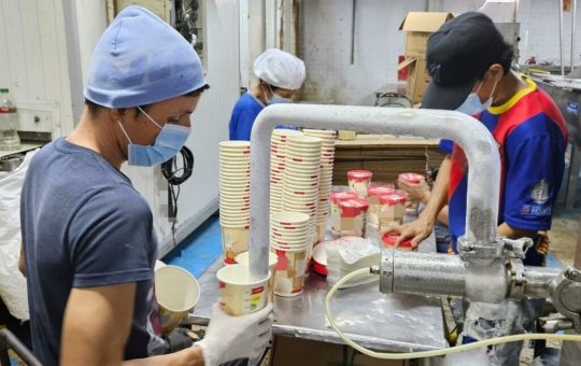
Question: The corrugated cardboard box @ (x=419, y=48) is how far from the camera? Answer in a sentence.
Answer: The corrugated cardboard box @ (x=419, y=48) has a depth from the camera of 4.29 metres.

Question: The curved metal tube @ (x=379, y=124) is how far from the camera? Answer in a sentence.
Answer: The curved metal tube @ (x=379, y=124) has a depth from the camera of 1.31 metres.

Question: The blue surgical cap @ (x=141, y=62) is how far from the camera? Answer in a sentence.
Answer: The blue surgical cap @ (x=141, y=62) has a depth from the camera of 1.46 metres.

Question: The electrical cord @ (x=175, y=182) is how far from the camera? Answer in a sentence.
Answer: The electrical cord @ (x=175, y=182) has a depth from the camera of 2.91 metres.

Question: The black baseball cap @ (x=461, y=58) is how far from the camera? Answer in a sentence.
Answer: The black baseball cap @ (x=461, y=58) has a depth from the camera of 1.74 metres.

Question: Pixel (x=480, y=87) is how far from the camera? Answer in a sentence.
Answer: Pixel (x=480, y=87) has a depth from the camera of 1.80 metres.

